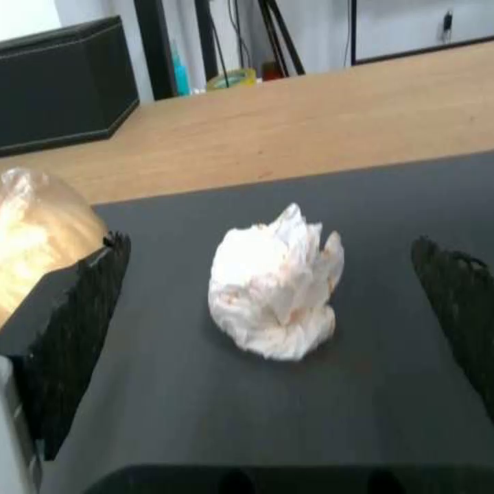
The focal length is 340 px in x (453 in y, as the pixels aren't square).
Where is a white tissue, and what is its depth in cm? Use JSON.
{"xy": [273, 282], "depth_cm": 14.1}
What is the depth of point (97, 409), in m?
0.149
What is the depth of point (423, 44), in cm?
236.2
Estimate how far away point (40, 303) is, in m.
0.083
